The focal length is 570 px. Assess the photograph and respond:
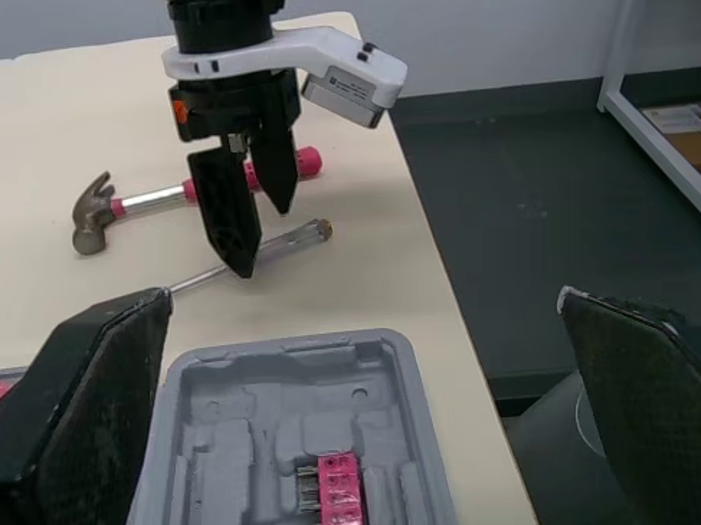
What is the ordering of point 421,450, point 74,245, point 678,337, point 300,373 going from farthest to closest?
point 74,245, point 300,373, point 421,450, point 678,337

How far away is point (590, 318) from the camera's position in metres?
0.10

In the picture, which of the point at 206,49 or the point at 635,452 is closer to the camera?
the point at 635,452

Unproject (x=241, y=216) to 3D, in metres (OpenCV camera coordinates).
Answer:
(-0.057, -0.024, 0.293)

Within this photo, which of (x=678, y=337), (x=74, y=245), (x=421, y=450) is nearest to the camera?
(x=678, y=337)

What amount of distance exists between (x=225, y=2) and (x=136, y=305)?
0.652 feet

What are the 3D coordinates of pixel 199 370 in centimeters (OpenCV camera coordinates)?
(-7.4, 5.3, 27.5)

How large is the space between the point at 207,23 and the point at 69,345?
21.1cm

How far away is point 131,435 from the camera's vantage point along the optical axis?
7.8 centimetres

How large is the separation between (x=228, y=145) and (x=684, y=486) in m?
0.24

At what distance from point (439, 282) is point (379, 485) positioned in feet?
0.42

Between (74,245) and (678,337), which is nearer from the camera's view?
(678,337)

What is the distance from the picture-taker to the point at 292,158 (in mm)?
295

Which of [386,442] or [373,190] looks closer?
[386,442]

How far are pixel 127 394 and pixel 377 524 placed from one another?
0.17 meters

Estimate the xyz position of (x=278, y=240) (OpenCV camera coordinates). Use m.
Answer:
(-0.045, -0.013, 0.353)

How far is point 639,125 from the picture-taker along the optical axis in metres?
1.57

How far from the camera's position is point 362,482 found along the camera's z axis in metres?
0.23

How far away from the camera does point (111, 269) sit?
35.4 centimetres

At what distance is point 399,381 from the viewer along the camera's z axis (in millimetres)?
261

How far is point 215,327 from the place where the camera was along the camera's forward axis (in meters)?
0.31

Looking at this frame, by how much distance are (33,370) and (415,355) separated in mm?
236

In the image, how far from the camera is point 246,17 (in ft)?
0.81
